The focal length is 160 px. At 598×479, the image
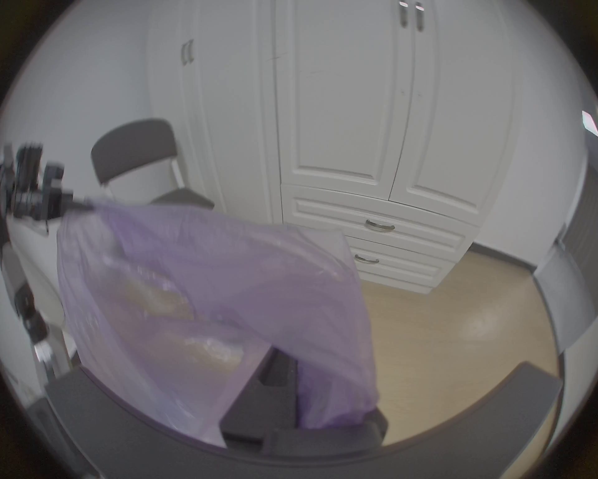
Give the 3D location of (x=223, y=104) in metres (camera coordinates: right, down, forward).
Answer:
(-0.285, -0.507, 0.462)

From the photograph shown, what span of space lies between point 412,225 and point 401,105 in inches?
15.59

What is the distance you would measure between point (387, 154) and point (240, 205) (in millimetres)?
652

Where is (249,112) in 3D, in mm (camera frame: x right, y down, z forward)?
(-172, -445, 461)

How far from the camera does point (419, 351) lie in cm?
49.2

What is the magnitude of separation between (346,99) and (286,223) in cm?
52.3

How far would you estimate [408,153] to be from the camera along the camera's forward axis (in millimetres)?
389

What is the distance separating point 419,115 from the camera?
0.311 meters

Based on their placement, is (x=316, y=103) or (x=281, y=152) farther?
(x=281, y=152)

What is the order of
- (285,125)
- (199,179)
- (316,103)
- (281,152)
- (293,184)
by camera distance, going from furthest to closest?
(199,179)
(293,184)
(281,152)
(285,125)
(316,103)

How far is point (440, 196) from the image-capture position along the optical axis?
420mm

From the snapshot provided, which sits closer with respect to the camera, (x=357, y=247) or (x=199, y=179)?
(x=357, y=247)

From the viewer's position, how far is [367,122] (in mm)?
379

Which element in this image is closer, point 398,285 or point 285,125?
point 285,125

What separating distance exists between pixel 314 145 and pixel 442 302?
97.1 cm

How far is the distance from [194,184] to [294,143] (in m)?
0.627

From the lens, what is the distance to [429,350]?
0.484m

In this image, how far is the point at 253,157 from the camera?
57.3cm

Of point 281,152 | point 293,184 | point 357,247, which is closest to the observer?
point 281,152

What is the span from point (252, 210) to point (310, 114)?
48.2 cm

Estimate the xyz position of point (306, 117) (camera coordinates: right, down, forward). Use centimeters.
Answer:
(2.3, -37.8, 42.6)

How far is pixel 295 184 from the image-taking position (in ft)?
1.937

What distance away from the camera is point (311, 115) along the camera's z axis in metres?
0.418
